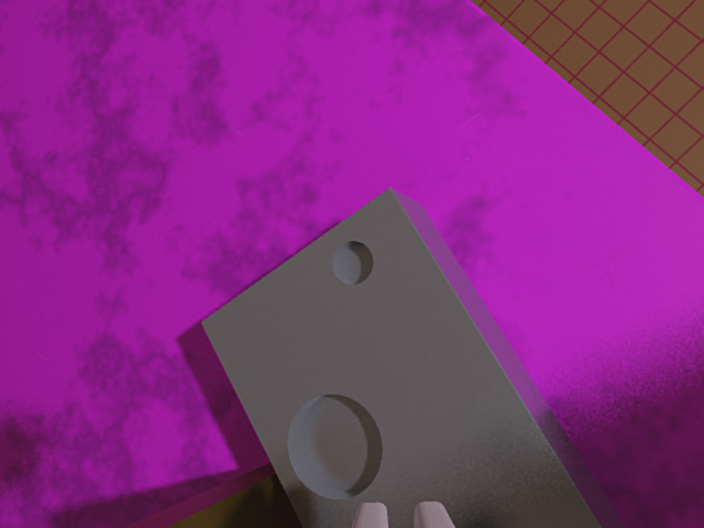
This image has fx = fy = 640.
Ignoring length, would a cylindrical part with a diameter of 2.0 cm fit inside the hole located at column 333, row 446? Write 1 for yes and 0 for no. 1
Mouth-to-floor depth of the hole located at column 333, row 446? 1.2 cm
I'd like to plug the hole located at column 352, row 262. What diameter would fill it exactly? 1.8 cm
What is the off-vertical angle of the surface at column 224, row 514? 0 degrees
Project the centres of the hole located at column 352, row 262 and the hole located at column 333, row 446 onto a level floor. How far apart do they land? 7.5 cm
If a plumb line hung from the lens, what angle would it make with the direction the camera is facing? 22 degrees
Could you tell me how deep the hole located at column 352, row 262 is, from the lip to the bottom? 1.0 cm
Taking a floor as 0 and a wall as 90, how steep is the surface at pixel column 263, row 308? 0 degrees
